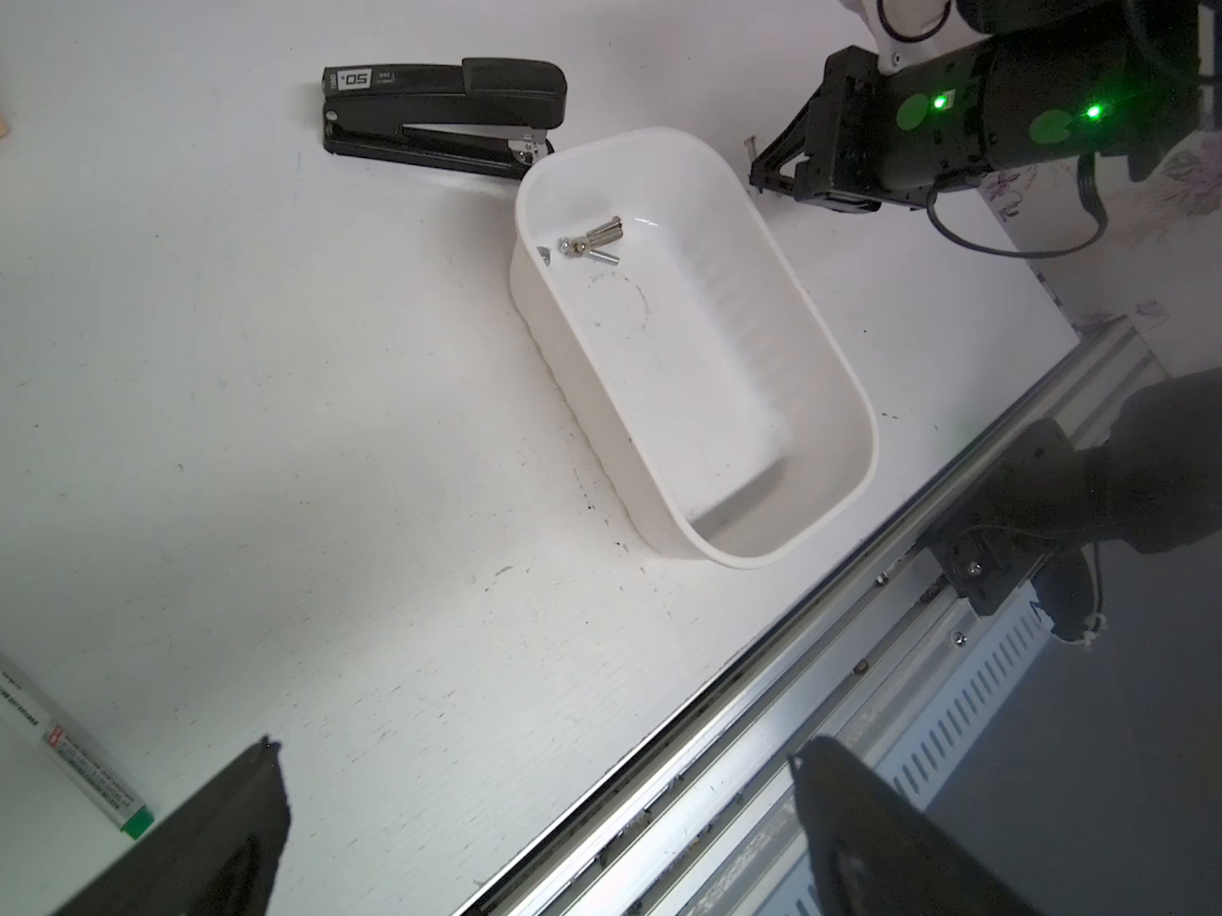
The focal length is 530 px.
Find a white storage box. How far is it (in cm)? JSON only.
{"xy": [715, 397], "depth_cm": 37.0}
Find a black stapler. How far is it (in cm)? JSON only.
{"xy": [385, 103], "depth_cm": 31.4}
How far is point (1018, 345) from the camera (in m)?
0.493
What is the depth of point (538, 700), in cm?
28.6
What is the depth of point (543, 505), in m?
0.314
